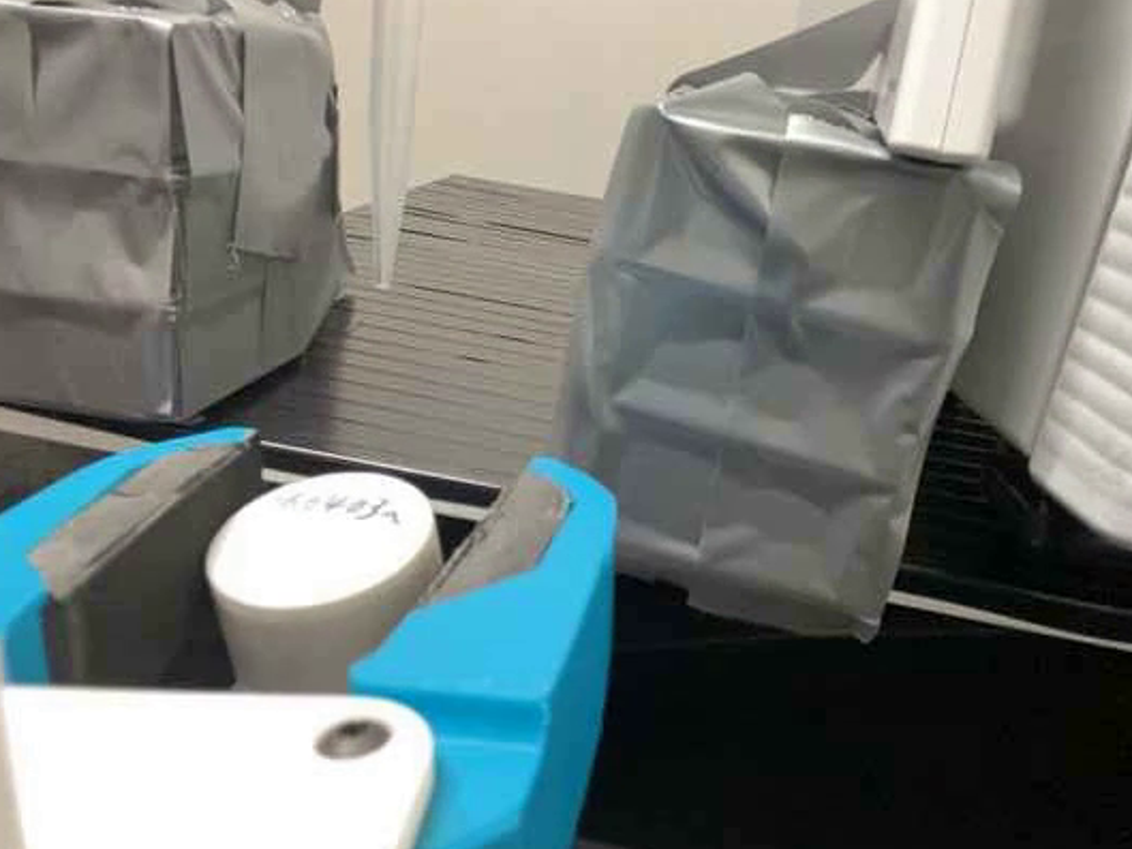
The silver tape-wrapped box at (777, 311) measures 0.086 meters across.
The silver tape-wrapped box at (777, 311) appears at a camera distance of 0.212 meters.
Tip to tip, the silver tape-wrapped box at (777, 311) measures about 0.161 meters.
